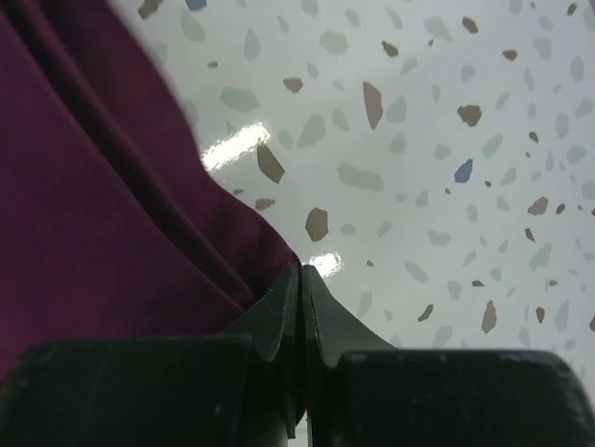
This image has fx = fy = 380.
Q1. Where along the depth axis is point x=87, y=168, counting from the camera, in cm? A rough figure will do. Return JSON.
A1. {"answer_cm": 18}

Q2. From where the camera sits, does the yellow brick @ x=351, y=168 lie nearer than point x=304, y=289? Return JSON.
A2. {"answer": null}

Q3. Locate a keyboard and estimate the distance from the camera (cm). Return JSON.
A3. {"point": null, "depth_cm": null}

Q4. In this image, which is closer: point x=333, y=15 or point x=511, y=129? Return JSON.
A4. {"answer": "point x=333, y=15"}

